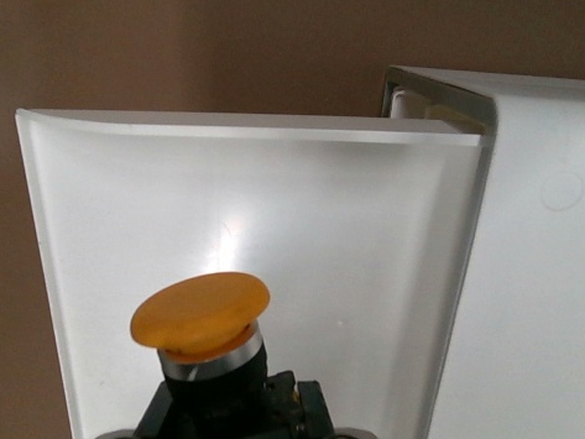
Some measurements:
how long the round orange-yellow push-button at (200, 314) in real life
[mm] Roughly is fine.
39
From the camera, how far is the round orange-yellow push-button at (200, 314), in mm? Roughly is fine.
127
